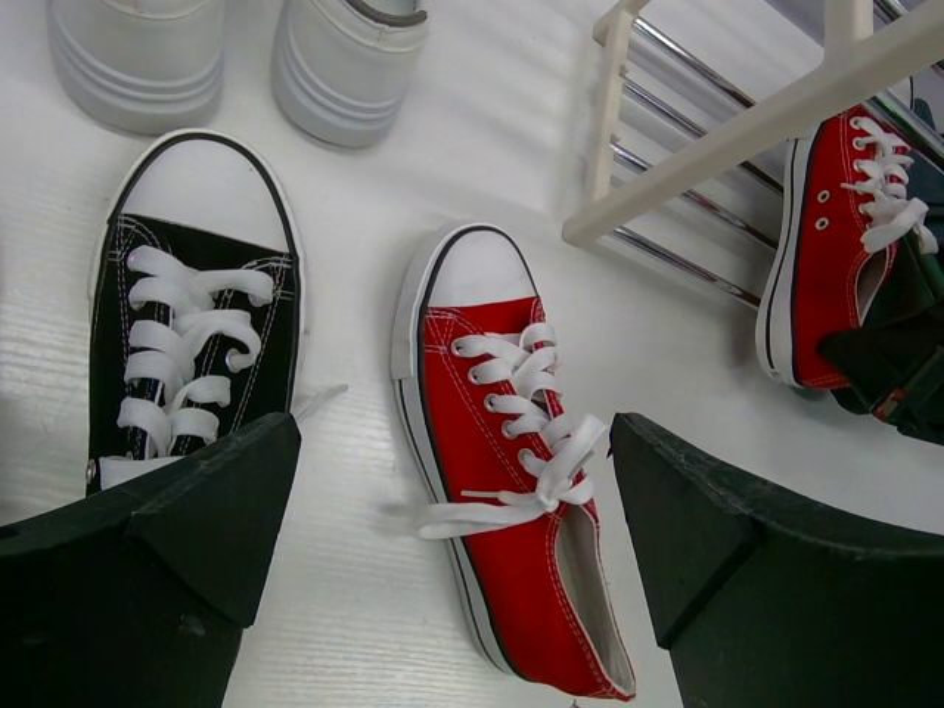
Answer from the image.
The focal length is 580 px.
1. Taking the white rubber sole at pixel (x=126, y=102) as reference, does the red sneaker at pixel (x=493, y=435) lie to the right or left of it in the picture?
Right
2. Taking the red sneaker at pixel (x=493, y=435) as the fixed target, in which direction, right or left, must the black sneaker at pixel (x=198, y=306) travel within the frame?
Right
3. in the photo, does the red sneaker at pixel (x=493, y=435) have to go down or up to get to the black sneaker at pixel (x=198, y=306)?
Up
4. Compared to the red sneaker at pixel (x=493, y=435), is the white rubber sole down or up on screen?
Up
